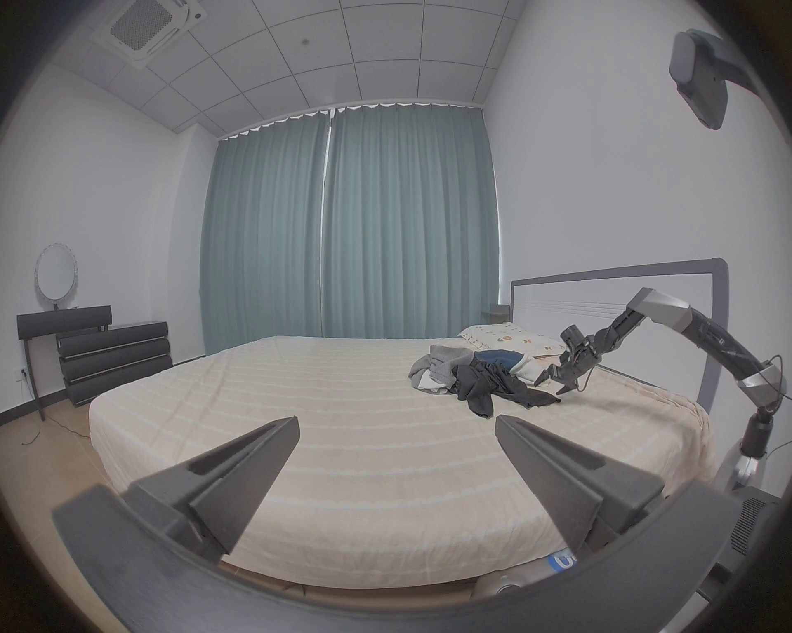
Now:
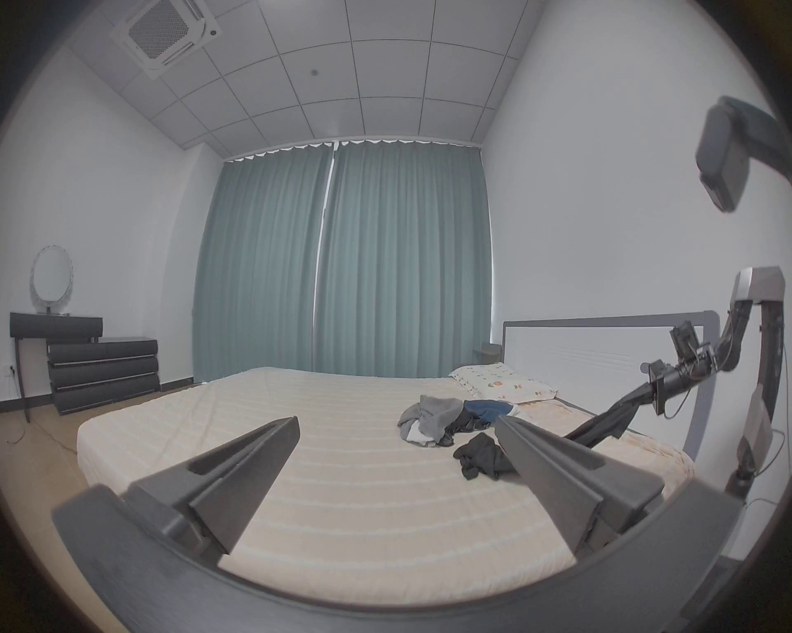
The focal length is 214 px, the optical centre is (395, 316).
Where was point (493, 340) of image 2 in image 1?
[501, 301]
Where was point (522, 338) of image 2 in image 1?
[530, 295]
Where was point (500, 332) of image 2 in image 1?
[508, 292]
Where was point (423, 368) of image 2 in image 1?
[432, 329]
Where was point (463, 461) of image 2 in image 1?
[475, 404]
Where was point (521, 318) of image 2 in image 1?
[529, 276]
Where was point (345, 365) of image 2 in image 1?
[355, 330]
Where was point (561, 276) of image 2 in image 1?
[568, 230]
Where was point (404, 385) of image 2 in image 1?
[414, 344]
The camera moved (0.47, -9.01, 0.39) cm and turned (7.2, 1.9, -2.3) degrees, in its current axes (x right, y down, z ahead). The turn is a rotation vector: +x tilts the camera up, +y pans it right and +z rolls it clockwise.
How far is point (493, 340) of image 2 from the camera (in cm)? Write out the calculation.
Match in image 1: (501, 301)
Lens distortion: small
Without the rotation = (501, 301) rotated by (-7.2, -1.9, 2.3) degrees = (492, 332)
Shift in y = 332 - 340 = -8 px, too small to triangulate
Depth by eye ≈ 191.3 cm
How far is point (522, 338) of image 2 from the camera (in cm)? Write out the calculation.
Match in image 1: (530, 295)
Lens distortion: too large to triangulate
Depth by eye ≈ 136.2 cm
